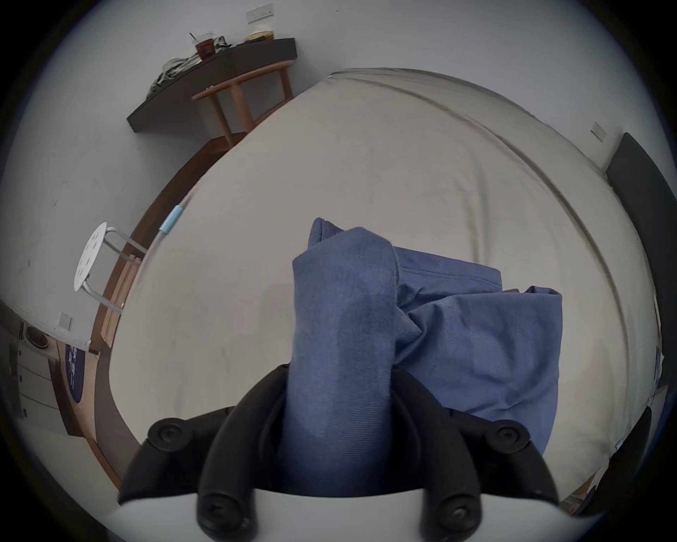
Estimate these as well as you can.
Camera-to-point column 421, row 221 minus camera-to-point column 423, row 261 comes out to 0.03 m.
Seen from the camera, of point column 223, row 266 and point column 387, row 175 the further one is point column 387, row 175.
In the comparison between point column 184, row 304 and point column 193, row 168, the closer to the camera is point column 184, row 304.
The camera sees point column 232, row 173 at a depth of 0.28 m.
